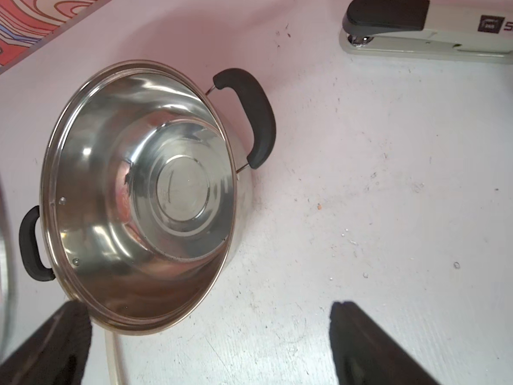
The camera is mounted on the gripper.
<question>On which side, left or right, of the fingers is the steel pot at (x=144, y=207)?</question>
<answer>Left</answer>
<question>How far is the steel pot from where the picture was taken? Answer in centimetres. A rough figure will do. Write numbers in words.</question>
<answer>Forty-three centimetres</answer>
